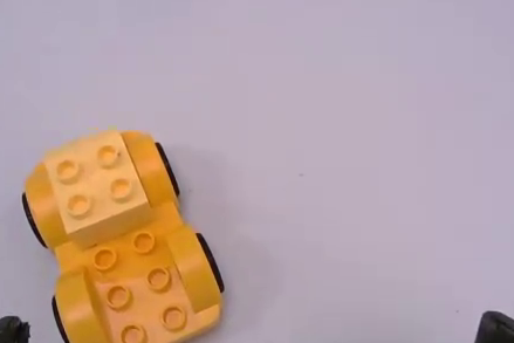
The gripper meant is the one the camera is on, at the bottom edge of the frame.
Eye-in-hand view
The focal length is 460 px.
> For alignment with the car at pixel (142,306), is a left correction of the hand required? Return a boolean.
true
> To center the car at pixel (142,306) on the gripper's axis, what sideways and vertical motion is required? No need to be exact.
Shift 4cm to the left and 5cm down.
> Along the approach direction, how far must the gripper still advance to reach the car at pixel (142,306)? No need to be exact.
6cm or so.
